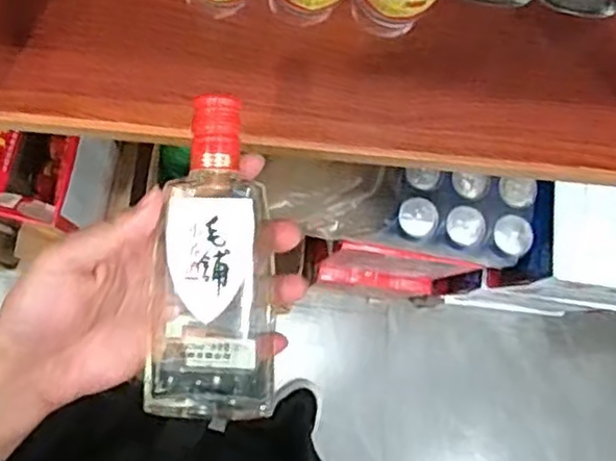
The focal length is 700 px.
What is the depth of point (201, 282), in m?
0.342
